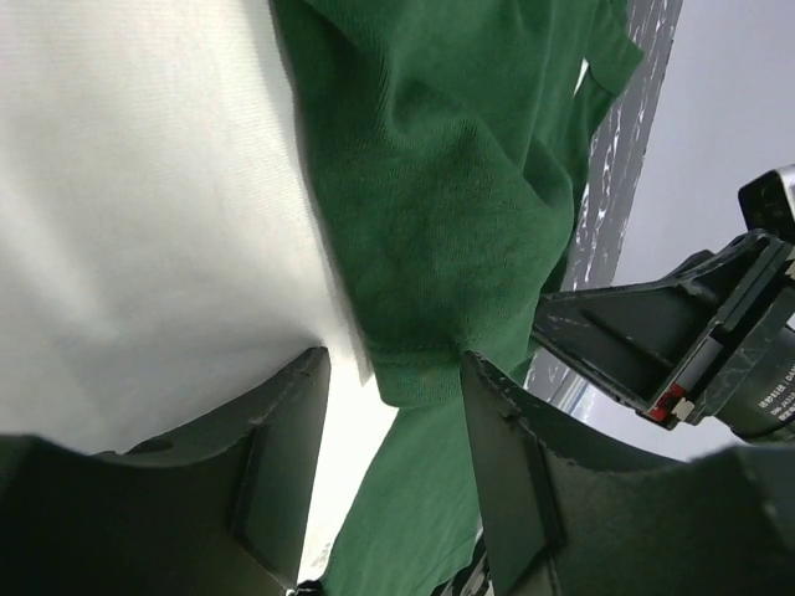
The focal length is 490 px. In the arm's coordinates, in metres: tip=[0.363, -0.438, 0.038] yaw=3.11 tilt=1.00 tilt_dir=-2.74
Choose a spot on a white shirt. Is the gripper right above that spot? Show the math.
White shirt: pixel (137, 211)
Going straight down, the gripper lands at: (377, 358)
Offset right in the image ≈ -0.057 m
Offset up in the image ≈ 0.061 m
Image right, in the arm's axes = (cos(yaw), sin(yaw)) = (cos(3.11), sin(3.11)) = (-1.000, 0.032)
Image up, in the arm's axes = (-sin(yaw), cos(yaw)) = (-0.032, -1.000)
Move = offset right · image right + offset up · image up = -0.057 · (-1.000, 0.032) + 0.061 · (-0.032, -1.000) = (0.055, -0.063) m
Target = tip + move = (0.363, -0.438) + (0.055, -0.063) = (0.418, -0.501) m
Distance to move = √(0.055² + (-0.063)²) = 0.084 m
Lined up (within 0.02 m)? 0.084 ≥ 0.02, so no
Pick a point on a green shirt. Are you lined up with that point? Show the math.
Green shirt: pixel (434, 186)
Going straight down, the gripper lands at: (377, 358)
Offset right in the image ≈ 0.014 m
Offset up in the image ≈ 0.053 m
Image right, in the arm's axes = (cos(yaw), sin(yaw)) = (cos(3.11), sin(3.11)) = (-1.000, 0.032)
Image up, in the arm's axes = (-sin(yaw), cos(yaw)) = (-0.032, -1.000)
Move = offset right · image right + offset up · image up = 0.014 · (-1.000, 0.032) + 0.053 · (-0.032, -1.000) = (-0.016, -0.053) m
Target = tip + move = (0.363, -0.438) + (-0.016, -0.053) = (0.347, -0.491) m
Distance to move = √((-0.016)² + (-0.053)²) = 0.055 m
Lined up (within 0.02 m)? 0.055 ≥ 0.02, so no
